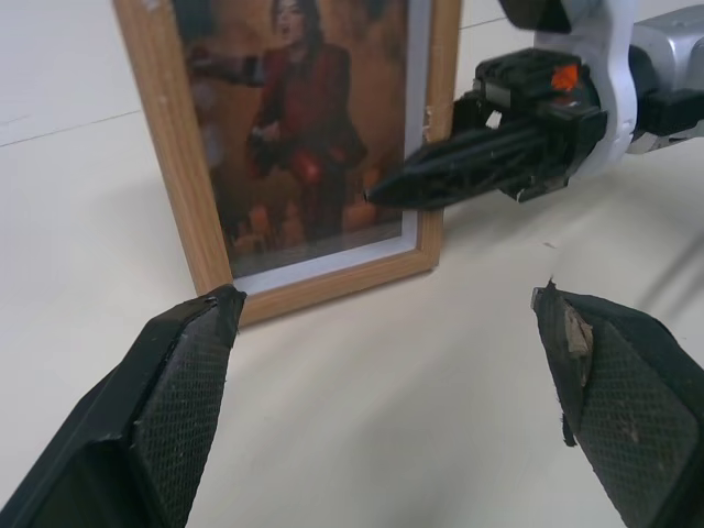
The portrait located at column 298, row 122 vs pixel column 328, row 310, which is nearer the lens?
It's the portrait located at column 298, row 122.
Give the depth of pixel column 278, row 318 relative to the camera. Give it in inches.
7.5in or so.
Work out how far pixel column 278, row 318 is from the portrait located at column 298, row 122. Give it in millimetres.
Roughly 84mm.
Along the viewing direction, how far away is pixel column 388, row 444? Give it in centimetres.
It's about 16.1cm away.
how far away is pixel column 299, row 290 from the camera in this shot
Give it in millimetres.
Roughly 190mm.
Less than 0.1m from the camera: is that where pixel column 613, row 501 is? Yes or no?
Yes
